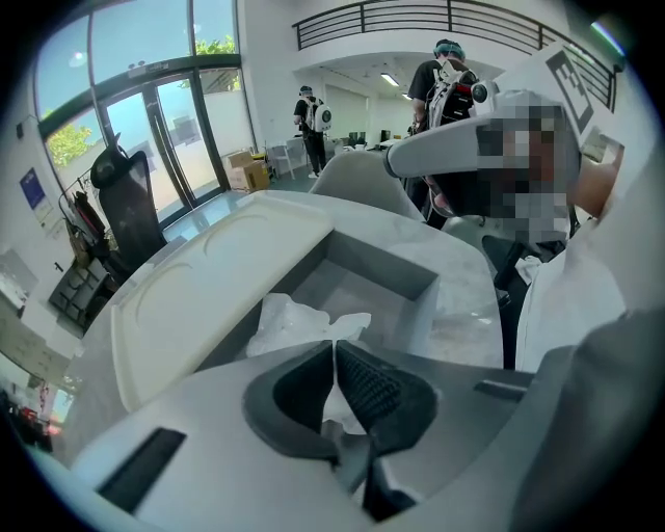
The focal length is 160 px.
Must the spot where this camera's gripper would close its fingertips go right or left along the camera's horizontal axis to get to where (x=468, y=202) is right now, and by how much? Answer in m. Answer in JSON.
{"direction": "right", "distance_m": 0.115}

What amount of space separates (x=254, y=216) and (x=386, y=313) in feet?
0.66

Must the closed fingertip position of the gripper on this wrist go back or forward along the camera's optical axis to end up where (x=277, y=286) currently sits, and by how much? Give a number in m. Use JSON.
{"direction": "forward", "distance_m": 0.021}

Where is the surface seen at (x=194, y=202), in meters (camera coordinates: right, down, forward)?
(-2.529, -1.187, 2.229)

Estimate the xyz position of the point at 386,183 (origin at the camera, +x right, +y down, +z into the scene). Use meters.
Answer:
(0.208, -0.318, 0.543)

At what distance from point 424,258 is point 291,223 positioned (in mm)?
203

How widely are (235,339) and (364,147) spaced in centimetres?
707.6

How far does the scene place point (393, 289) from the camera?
17.7 centimetres

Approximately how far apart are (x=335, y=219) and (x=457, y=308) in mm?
258

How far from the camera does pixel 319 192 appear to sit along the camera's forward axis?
60.3cm

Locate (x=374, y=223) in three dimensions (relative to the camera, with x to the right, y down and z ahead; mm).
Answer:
(83, -83, 294)

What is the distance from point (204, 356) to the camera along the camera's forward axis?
8.1cm

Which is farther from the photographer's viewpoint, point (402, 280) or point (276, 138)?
point (276, 138)

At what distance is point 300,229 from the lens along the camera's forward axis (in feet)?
0.53

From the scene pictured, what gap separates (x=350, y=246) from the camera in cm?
17.8

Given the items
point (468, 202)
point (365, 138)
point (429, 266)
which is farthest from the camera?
point (365, 138)

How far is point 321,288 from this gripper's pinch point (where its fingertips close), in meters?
0.08

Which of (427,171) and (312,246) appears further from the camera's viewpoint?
(312,246)

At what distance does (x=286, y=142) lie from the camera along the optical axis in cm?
234.8

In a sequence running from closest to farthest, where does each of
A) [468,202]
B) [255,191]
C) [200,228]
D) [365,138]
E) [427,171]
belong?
[427,171], [468,202], [200,228], [255,191], [365,138]

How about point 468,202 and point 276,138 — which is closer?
point 468,202

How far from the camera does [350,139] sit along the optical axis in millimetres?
4723

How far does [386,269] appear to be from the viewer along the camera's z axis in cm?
16.9

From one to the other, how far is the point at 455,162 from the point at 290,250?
143 mm

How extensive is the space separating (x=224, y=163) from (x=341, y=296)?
3.49m

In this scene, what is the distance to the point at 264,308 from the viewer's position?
0.12 meters

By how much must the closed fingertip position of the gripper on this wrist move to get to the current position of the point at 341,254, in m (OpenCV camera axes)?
(0.004, -0.069, 0.083)
